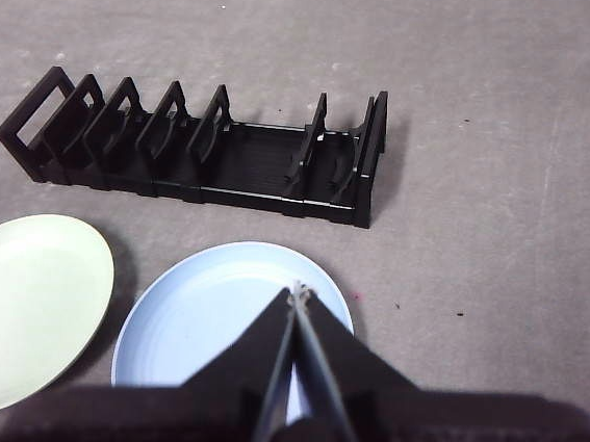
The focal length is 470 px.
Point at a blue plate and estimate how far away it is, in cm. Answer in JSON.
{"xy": [210, 312], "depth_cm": 43.3}
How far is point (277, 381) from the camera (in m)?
0.091
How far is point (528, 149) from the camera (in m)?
0.505
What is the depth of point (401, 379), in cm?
8.3
